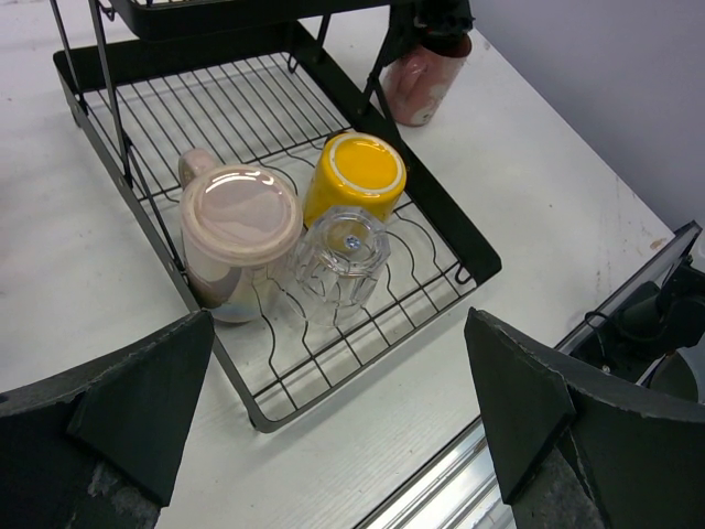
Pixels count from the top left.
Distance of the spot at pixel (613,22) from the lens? 67.5cm
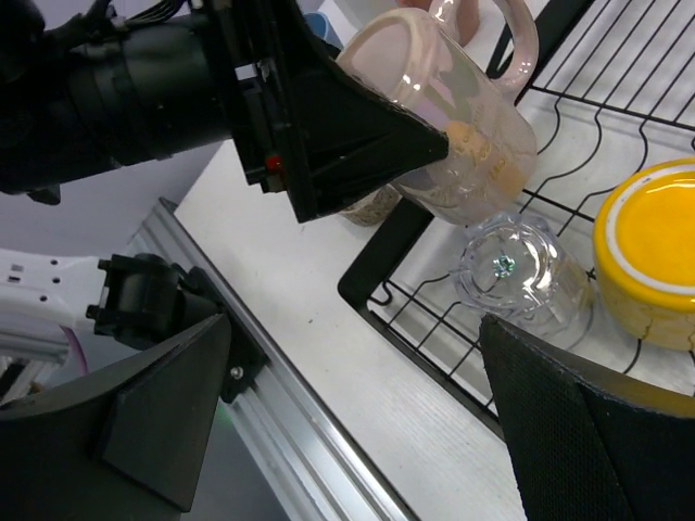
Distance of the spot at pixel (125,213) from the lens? 68.3cm
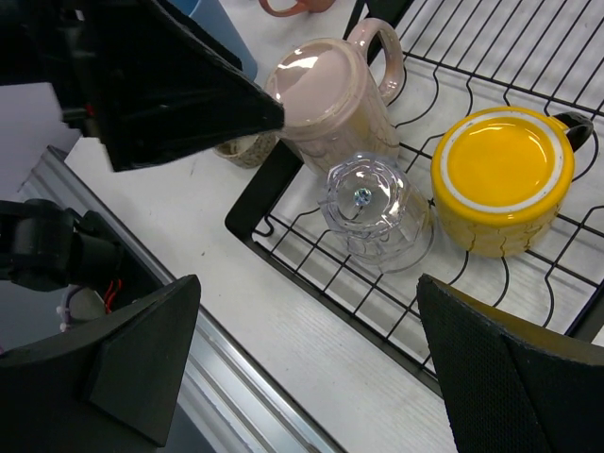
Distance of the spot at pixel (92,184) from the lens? 56.8cm
